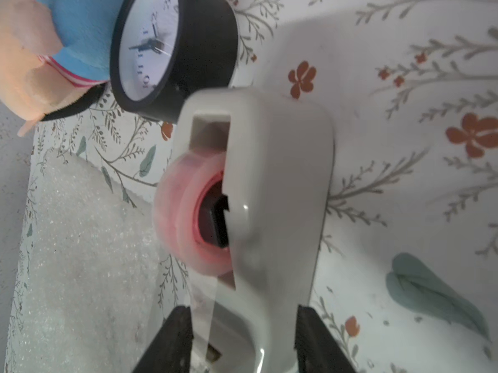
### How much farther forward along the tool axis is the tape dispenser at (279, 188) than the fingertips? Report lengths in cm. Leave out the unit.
2.8

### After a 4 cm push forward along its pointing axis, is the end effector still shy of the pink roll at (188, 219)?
no

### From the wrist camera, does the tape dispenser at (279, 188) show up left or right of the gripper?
right

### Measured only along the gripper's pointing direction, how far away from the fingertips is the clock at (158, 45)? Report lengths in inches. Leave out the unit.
5.1

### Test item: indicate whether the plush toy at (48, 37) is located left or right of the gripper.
left

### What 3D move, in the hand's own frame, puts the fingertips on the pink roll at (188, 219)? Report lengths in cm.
2.0 to the left, 2.7 up, 1.9 forward

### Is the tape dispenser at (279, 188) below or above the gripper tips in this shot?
above

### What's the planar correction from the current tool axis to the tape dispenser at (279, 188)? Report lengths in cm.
1.3 to the right, 3.4 up

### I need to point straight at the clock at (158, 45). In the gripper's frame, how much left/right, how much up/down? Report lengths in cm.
5.6 to the left, 7.2 up

